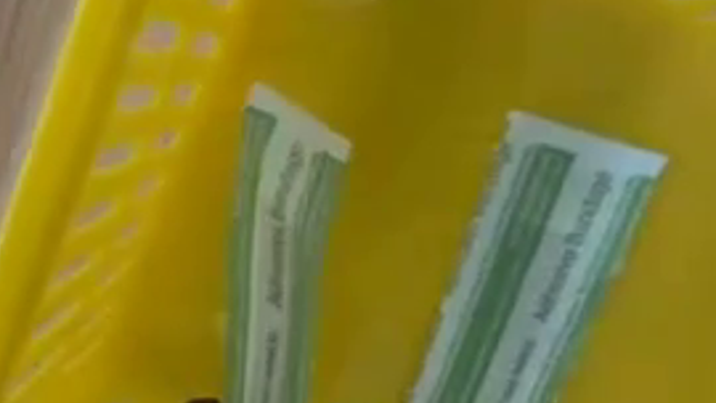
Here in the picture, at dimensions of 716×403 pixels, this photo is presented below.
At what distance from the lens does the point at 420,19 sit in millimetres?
130

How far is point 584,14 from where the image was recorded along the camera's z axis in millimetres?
133

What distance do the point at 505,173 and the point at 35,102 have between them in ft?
0.234

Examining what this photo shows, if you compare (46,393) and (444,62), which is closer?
(46,393)

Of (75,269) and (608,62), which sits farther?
(608,62)

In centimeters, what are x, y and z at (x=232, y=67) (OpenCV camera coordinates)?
(-1.8, -1.9, 12.5)

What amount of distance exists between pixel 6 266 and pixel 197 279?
0.057 metres

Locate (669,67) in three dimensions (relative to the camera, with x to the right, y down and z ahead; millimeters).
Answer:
(44, -19, 137)

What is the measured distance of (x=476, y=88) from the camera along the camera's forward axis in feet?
0.436

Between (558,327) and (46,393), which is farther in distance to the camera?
(558,327)

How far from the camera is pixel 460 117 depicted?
134 millimetres

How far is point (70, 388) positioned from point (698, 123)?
101 mm

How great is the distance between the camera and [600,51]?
0.135 m

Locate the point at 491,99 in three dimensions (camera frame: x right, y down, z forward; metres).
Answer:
(0.019, -0.015, 0.134)

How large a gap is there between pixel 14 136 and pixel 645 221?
3.84 inches

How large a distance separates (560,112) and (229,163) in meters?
0.050

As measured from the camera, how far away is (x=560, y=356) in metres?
0.144

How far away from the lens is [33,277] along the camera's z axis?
0.252 ft

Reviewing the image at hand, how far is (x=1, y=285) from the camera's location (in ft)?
0.246

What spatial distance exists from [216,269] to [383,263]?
0.085ft

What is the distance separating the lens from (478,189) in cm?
13.6
